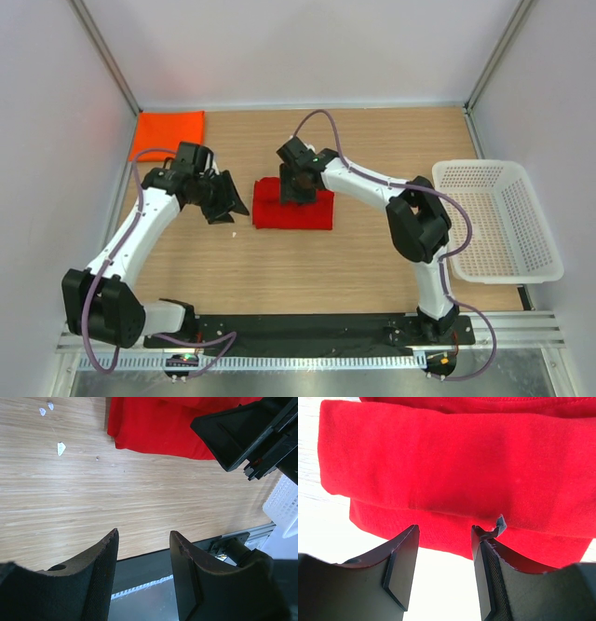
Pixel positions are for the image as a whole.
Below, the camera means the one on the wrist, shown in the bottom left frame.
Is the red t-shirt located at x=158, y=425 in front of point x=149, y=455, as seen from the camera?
yep

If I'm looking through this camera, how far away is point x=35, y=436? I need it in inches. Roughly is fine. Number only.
8

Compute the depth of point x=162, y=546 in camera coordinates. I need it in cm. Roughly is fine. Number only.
43

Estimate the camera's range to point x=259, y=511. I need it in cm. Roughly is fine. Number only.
61

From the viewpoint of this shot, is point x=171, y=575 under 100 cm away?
yep

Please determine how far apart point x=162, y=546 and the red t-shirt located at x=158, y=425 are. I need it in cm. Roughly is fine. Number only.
28

